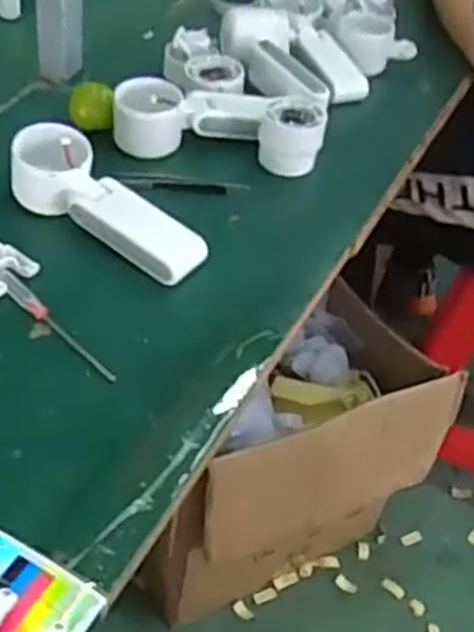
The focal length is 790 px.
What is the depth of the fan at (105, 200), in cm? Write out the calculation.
Edges: (13, 137), (181, 281)
Physical size ≈ 16.6 cm
Size in pixels = √((181 - 13)² + (281 - 137)²) = 221 px
Distance = focal length · physical size / size in pixels = 790 · 16.6 / 221 = 59.3 cm
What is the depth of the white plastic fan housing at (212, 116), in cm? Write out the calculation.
Edges: (113, 113), (323, 140)
Physical size ≈ 18.3 cm
Size in pixels = √((323 - 113)² + (140 - 113)²) = 212 px
Distance = focal length · physical size / size in pixels = 790 · 18.3 / 212 = 68.2 cm
